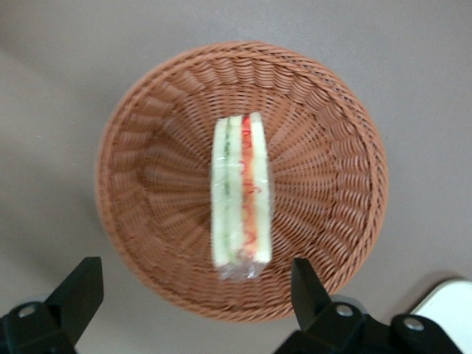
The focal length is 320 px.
| the sandwich width across | 0.054 metres. |
| Distance (the tray @ [461, 313], the basket @ [122, 172]) | 0.432 metres. |
| length (the sandwich) | 0.158 metres. |
